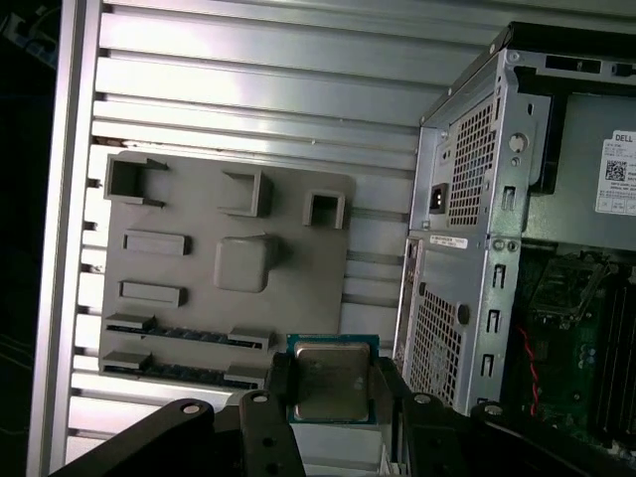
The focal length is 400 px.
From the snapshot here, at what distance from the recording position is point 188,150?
1.183ft

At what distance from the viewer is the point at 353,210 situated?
360 millimetres

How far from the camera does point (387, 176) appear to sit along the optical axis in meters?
0.358

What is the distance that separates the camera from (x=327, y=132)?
35.7cm

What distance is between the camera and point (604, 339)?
1.135 ft

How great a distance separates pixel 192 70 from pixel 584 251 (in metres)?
0.392

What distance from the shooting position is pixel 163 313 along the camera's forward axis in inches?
14.17

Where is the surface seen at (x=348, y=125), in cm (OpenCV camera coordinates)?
(2.9, -10.9, 35.6)

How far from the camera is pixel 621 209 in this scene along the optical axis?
0.202 m

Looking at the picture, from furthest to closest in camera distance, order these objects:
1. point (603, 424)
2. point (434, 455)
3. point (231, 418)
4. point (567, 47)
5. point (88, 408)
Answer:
point (88, 408) → point (603, 424) → point (567, 47) → point (231, 418) → point (434, 455)

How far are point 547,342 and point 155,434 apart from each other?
0.358m

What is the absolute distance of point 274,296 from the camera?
14.12 inches

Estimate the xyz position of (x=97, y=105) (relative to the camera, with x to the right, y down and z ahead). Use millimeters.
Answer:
(-201, -129, 359)

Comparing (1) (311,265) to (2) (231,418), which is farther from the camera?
(1) (311,265)

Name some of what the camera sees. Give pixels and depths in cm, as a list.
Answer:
- grey fixture plate [229, 257]: 21.7 cm
- dark metal-framed socket [566, 289]: 34.6 cm
- cpu [332, 380]: 15.7 cm

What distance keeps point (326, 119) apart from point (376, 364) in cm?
26.1

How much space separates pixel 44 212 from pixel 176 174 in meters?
1.078
